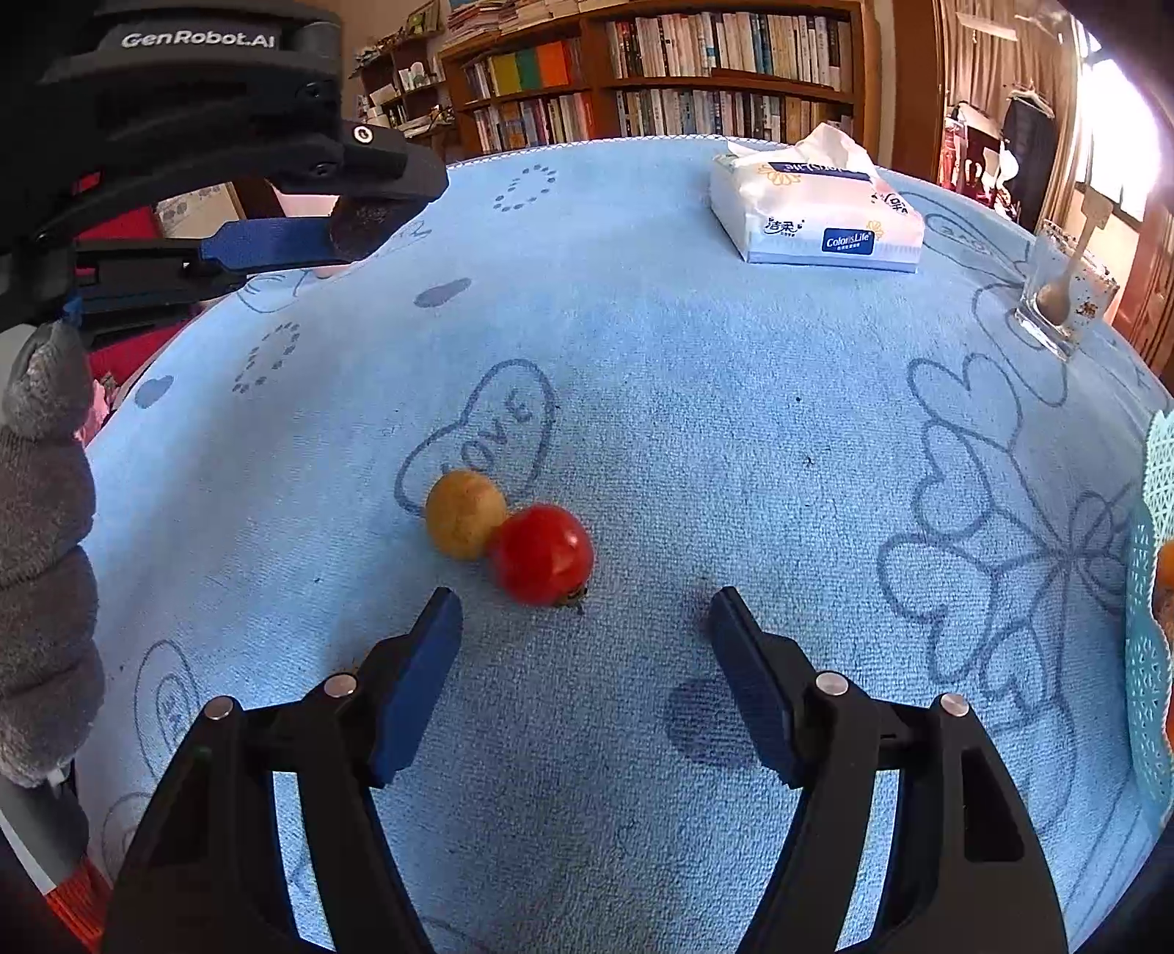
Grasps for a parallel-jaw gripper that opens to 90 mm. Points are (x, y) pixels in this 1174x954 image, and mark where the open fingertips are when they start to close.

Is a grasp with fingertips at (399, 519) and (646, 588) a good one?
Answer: Yes

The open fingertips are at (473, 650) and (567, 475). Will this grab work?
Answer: Yes

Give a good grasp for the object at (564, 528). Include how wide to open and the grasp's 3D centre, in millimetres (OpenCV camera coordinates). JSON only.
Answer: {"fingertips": [[463, 614], [550, 487]], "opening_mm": 49, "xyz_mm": [-22, 20, 136]}

